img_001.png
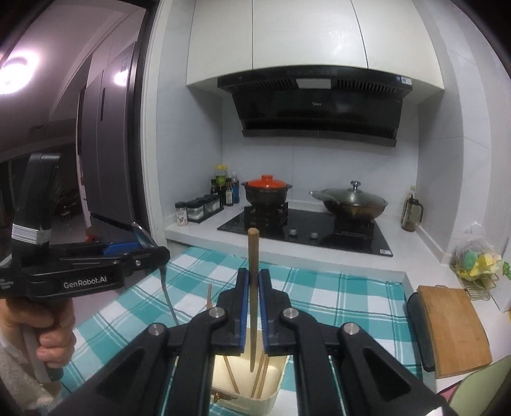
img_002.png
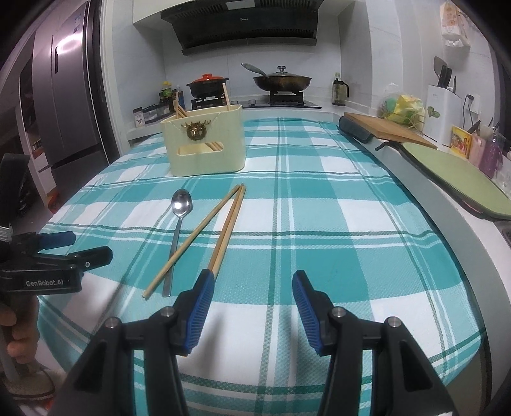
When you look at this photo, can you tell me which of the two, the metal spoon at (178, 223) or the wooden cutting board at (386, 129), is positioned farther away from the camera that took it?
the wooden cutting board
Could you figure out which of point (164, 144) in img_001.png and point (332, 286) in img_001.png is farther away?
point (164, 144) in img_001.png
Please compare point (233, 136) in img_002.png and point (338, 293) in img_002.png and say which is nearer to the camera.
point (338, 293) in img_002.png
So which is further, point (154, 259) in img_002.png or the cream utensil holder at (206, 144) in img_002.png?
the cream utensil holder at (206, 144) in img_002.png
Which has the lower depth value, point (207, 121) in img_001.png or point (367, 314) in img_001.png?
point (367, 314) in img_001.png
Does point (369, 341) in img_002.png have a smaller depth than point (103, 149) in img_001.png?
yep
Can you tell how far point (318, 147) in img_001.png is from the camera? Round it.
approx. 103 cm
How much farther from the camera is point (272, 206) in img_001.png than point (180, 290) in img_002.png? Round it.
75 cm
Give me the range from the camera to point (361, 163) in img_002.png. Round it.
approx. 40 cm
